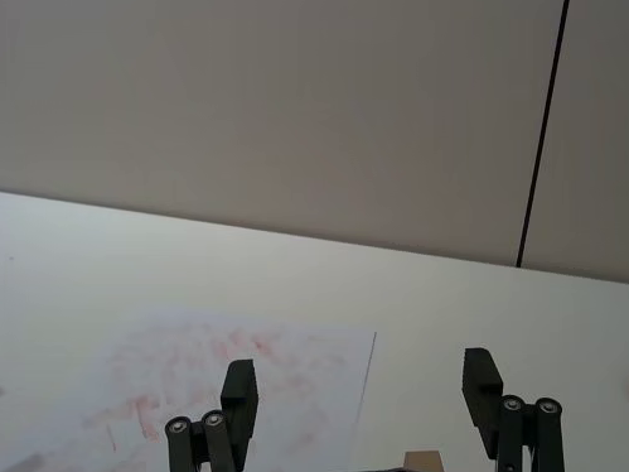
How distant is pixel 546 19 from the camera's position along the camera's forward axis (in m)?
0.401

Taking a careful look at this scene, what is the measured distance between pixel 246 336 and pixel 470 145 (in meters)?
0.271

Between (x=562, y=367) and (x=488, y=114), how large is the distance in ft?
0.756

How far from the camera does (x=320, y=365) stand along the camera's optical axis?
0.377m

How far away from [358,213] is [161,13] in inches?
11.20

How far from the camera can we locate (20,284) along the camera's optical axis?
48.4cm

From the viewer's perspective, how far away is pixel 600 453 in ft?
0.973

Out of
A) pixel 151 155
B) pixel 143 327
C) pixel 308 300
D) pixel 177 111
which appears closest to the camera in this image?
pixel 143 327

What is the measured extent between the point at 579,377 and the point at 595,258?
0.166m

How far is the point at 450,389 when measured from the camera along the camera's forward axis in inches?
13.79

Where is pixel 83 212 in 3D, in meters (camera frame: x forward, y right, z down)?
(0.631, -0.284, -0.029)

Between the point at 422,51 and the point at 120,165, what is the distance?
0.380 meters

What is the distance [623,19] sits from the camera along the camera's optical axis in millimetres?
383

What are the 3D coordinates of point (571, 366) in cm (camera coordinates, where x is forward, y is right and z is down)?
(36.6, 19.7, 10.0)

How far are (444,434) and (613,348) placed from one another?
174 mm

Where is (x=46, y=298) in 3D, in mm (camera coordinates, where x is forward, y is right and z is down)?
(462, -242, 57)

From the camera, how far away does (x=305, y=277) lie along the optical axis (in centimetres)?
49.0

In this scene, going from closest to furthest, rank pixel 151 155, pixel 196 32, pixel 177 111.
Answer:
pixel 196 32
pixel 177 111
pixel 151 155

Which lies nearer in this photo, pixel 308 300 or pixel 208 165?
pixel 308 300

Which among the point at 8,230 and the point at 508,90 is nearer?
the point at 508,90

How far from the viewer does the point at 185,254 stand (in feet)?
1.758

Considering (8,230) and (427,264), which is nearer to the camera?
(427,264)

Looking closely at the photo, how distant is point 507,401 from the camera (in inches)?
5.82
